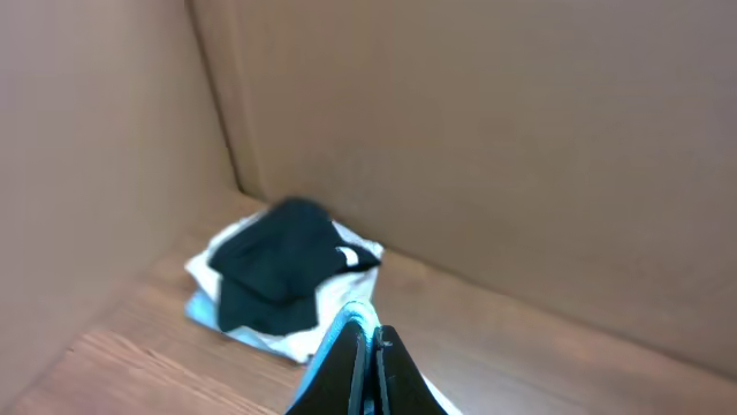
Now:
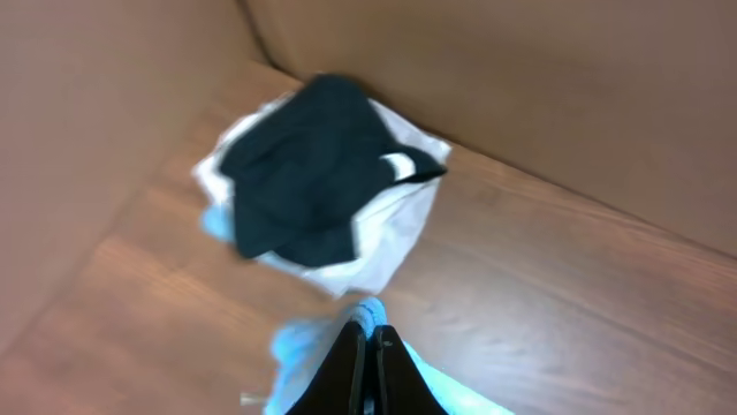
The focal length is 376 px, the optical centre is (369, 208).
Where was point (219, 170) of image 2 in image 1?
[207, 263]
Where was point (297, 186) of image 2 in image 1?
[273, 270]
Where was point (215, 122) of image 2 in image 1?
[199, 235]
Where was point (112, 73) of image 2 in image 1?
[134, 192]
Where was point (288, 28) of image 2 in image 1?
[264, 166]
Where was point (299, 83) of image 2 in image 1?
[268, 205]
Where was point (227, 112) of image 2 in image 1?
[209, 227]
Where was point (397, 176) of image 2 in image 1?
[348, 262]
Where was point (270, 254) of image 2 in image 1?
[244, 329]
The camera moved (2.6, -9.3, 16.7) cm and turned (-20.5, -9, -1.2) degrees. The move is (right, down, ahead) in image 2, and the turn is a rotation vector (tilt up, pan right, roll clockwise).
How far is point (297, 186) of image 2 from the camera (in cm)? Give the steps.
In image 1: (273, 270)
Lens distortion: small
Corrected for the turn = (273, 270) rotated by (20.5, 9, 1.2) degrees = (334, 132)
Parallax in y = 132 − 186 = -54 px
Pixels from centre = 132 − 208 = -76 px
Depth = (focal length × move down − pixels from centre × move ahead) / parallax = (376 × (-9.3) − (-76) × 16.7) / (-54) = (-3496.8 − (-1269.2)) / (-54) = -2227.6 / (-54) = 41.3 cm
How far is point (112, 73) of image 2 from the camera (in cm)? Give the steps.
In image 1: (134, 192)
Lens distortion: small
Corrected for the turn = (134, 192) rotated by (20.5, 9, 1.2) degrees = (196, 52)
Parallax in x = 196 − 112 = 84 px
Pixels from centre = 196 − 369 = -173 px
Depth = (focal length × move right − pixels from centre × move ahead) / parallax = (376 × 2.6 − (-173) × 16.7) / 84 = (977.6 − (-2889.1)) / 84 = 3866.7 / 84 = 46.0 cm
